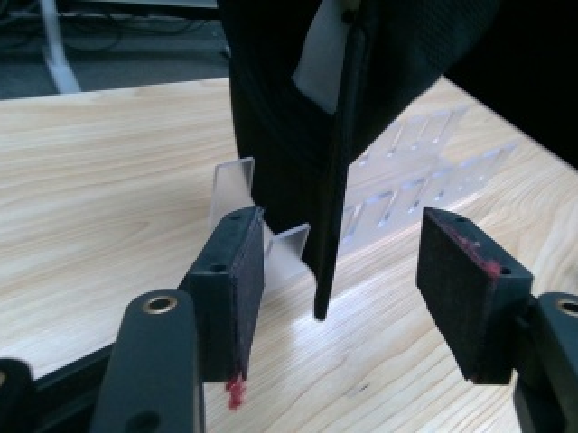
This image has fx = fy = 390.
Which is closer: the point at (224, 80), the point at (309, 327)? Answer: point at (309, 327)
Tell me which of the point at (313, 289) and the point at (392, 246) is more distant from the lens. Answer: point at (392, 246)
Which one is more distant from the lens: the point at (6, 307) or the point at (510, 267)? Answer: point at (6, 307)
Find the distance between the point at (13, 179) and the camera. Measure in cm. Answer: 29.2
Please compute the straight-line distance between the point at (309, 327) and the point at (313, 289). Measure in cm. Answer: 3.1
